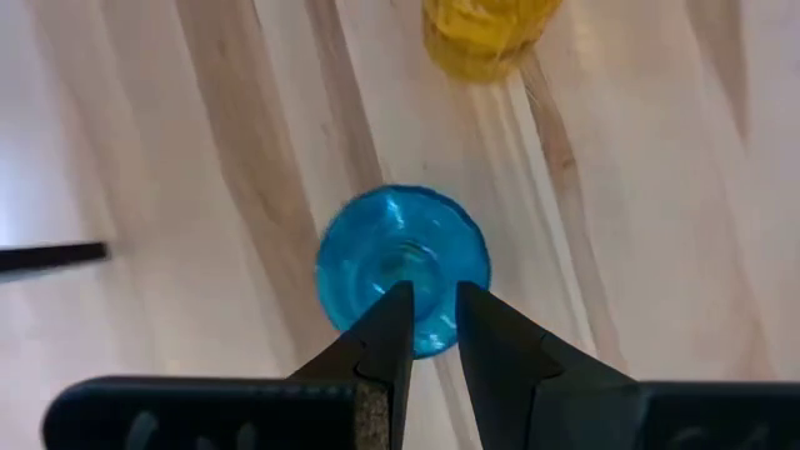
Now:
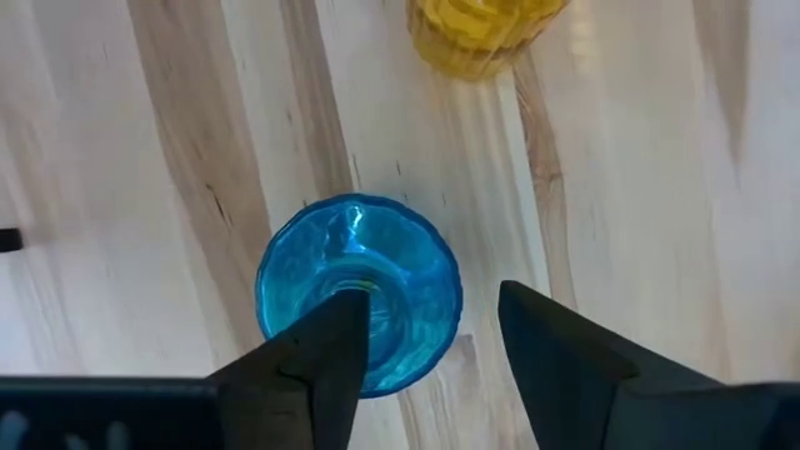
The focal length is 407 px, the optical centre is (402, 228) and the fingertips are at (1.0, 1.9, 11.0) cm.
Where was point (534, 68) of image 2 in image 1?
[539, 65]
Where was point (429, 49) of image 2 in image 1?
[444, 59]
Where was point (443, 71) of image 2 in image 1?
[458, 78]
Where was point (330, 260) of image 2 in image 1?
[378, 243]
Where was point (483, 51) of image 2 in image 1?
[491, 55]
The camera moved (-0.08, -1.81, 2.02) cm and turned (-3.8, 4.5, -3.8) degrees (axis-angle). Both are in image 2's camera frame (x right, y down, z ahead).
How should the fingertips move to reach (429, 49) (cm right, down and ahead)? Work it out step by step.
Same point in image 1: (444, 59)
Lens distortion: small
With the camera's turn undone = (444, 59) rotated by (3.8, -4.5, 3.8) degrees = (425, 30)
Parallax in y = 30 - 49 = -19 px
Pixels from centre = 30 - 228 = -198 px
Depth = (focal length × move down - pixels from centre × move ahead) / parallax = (407 × (-1.81) - (-198) × 2.02) / (-19) = (-736.67 - (-399.96)) / (-19) = -336.71 / (-19) = 17.7 cm
Right of the camera = (x - centre x) × depth / focal length = (429 - 402) × 17.7 / 407 = 1.2 cm
Down from the camera = (y - centre y) × depth / focal length = (49 - 228) × 17.7 / 407 = -7.8 cm
From the fingertips = (right, down, depth) - fingertips = (1.2, -7.8, 17.7) - (1.0, 1.9, 11.0) = (0.2, -9.7, 6.7) cm
Between the fingers? no
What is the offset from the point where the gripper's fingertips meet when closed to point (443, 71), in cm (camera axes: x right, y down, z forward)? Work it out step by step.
Same point in image 1: (458, 78)
Lens distortion: small
With the camera's turn undone = (458, 78) rotated by (3.8, -4.5, 3.8) degrees = (438, 51)
Parallax in y = 51 - 71 = -20 px
Pixels from centre = 51 - 228 = -177 px
Depth = (focal length × move down - pixels from centre × move ahead) / parallax = (407 × (-1.81) - (-177) × 2.02) / (-20) = (-736.67 - (-357.54)) / (-20) = -379.13 / (-20) = 19.0 cm
Right of the camera = (x - centre x) × depth / focal length = (443 - 402) × 19.0 / 407 = 1.9 cm
Down from the camera = (y - centre y) × depth / focal length = (71 - 228) × 19.0 / 407 = -7.3 cm
From the fingertips = (right, down, depth) - fingertips = (1.9, -7.3, 19.0) - (1.0, 1.9, 11.0) = (0.9, -9.2, 8.0) cm
Between the fingers? no
